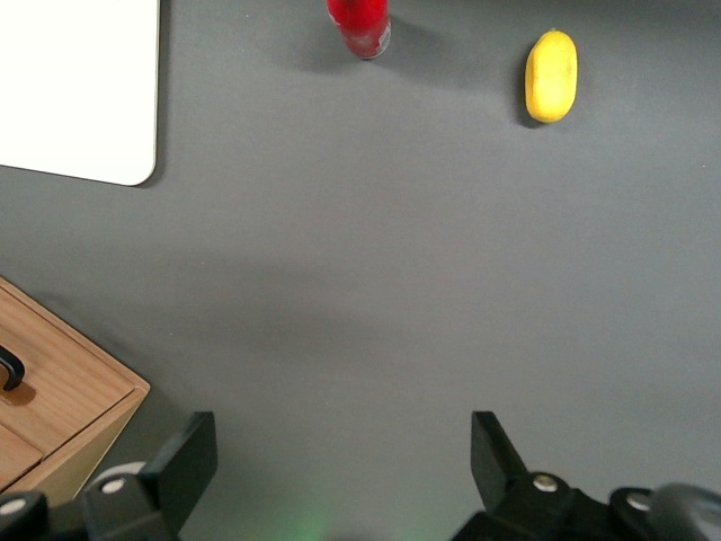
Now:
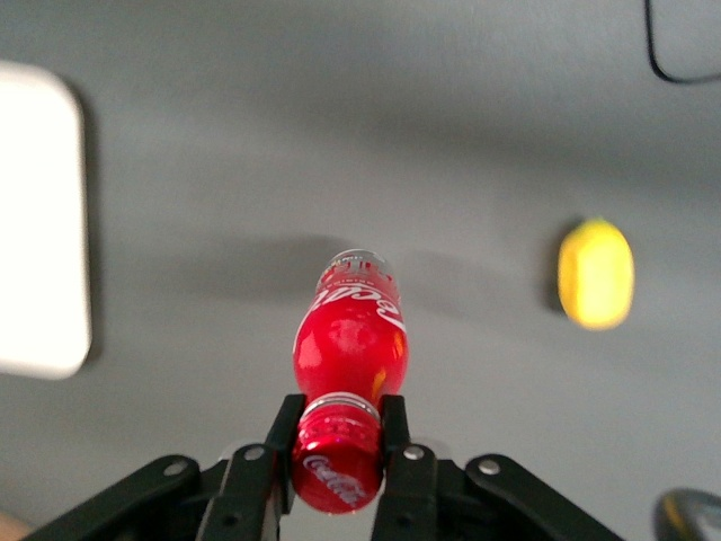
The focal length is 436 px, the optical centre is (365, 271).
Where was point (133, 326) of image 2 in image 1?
[188, 149]
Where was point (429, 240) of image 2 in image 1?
[420, 65]
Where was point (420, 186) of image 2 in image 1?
[411, 20]
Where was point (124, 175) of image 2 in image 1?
[187, 21]
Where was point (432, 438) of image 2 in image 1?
[427, 246]
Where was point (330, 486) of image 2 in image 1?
out of view
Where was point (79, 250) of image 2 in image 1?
[150, 84]
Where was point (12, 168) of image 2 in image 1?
[106, 19]
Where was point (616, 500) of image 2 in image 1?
[590, 307]
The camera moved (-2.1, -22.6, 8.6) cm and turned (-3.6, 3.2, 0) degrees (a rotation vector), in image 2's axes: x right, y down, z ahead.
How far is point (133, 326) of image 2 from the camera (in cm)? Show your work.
In image 1: (188, 149)
Lens distortion: small
With the camera's turn undone = (188, 149) rotated by (3.6, -3.2, 0) degrees = (155, 115)
Disparity in y = 115 - 326 = -211 px
Pixels from centre = 115 - 271 = -156 px
Depth = (focal length * move down - pixels from centre * move ahead) / disparity = (436 * (-22.6) - (-156) * 8.6) / (-211) = (-9853.6 - (-1341.6)) / (-211) = -8512 / (-211) = 40.3 cm
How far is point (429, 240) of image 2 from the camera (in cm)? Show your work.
In image 1: (420, 65)
Lens distortion: small
With the camera's turn undone = (420, 65) rotated by (3.6, -3.2, 0) degrees = (397, 32)
Disparity in y = 32 - 240 = -208 px
Pixels from centre = 32 - 271 = -239 px
Depth = (focal length * move down - pixels from centre * move ahead) / disparity = (436 * (-22.6) - (-239) * 8.6) / (-208) = (-9853.6 - (-2055.4)) / (-208) = -7798.2 / (-208) = 37.5 cm
